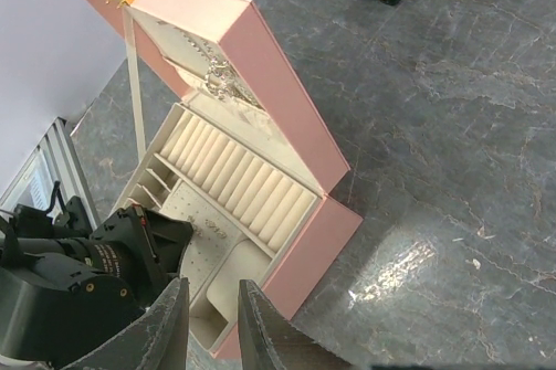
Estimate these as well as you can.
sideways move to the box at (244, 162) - Right: 2.8 cm
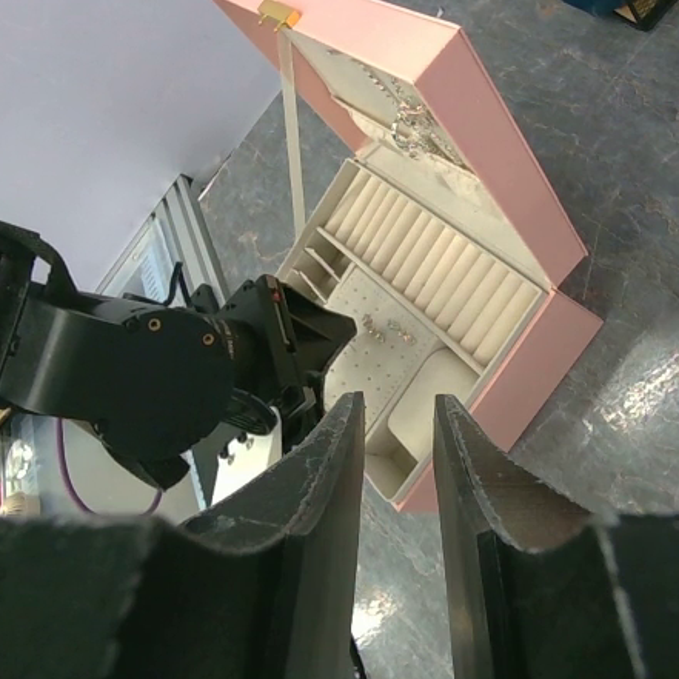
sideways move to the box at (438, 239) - Right: 2.6 cm
